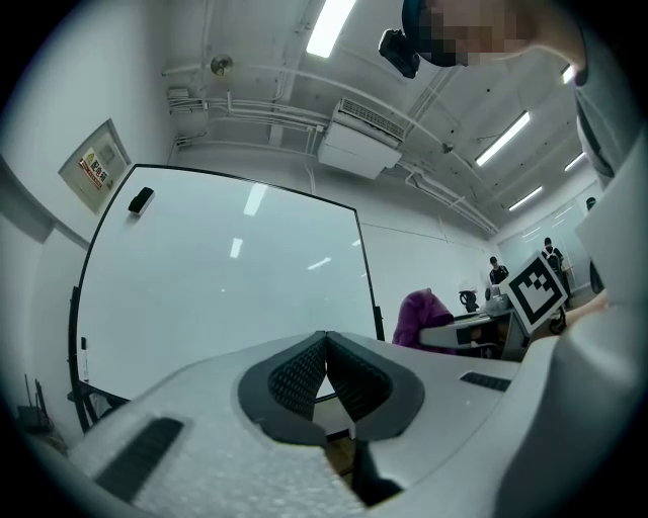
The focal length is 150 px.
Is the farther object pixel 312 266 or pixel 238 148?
pixel 238 148

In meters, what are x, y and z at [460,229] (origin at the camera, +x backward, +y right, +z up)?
(-2.921, 3.333, 0.598)

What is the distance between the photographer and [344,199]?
1.87 meters

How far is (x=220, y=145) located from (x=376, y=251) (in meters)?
2.40

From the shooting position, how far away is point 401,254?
1.87 metres

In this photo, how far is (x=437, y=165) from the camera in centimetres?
244.6

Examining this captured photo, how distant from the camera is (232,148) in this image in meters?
1.55

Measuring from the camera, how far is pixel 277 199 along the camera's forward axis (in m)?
0.66

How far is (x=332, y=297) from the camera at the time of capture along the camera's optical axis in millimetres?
597

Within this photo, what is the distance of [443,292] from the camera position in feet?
6.16

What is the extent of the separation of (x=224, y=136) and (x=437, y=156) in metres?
3.75

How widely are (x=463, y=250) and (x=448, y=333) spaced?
3.78 m

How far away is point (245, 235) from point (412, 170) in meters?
2.33

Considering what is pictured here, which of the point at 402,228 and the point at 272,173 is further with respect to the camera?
the point at 402,228

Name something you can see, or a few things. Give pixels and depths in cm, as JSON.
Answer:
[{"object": "purple cloth", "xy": [418, 315], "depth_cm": 16.7}]

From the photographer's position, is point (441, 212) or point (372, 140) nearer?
point (372, 140)

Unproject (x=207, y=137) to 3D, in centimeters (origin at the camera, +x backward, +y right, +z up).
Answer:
(-131.5, -138.4, 141.8)

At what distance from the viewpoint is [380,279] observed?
1621 millimetres
